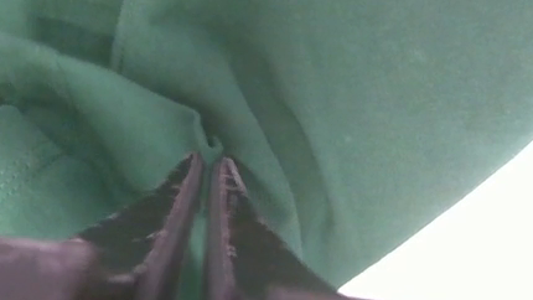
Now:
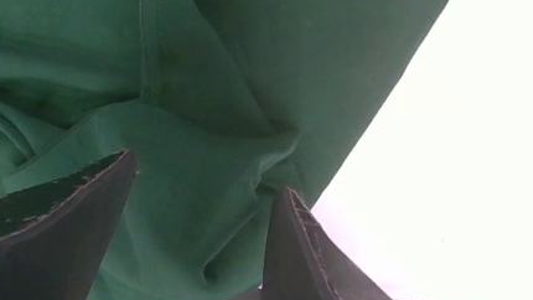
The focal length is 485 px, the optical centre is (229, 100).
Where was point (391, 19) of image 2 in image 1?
[514, 97]
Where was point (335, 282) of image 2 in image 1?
on the gripper
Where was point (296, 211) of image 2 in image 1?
on the gripper
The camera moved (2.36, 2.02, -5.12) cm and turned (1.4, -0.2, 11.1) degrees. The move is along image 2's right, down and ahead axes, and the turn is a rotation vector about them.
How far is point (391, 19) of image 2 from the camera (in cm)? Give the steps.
Same point in image 1: (514, 97)
Lens distortion: small
Without the rotation = (514, 97) rotated by (-1.4, 0.2, -11.1) degrees = (511, 54)
Shift in x = 511 - 391 = 120 px
Pixels from centre = 511 - 229 = 282 px
Depth = (focal length * move right - pixels from centre * move ahead) / shift = (485 * 2.36 - 282 * (-5.12)) / 120 = (1144.6 - (-1443.84)) / 120 = 2588.44 / 120 = 21.6 cm
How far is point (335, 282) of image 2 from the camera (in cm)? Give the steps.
Same point in image 1: it moves with the camera, so can't triangulate
Depth ≈ 8.9 cm
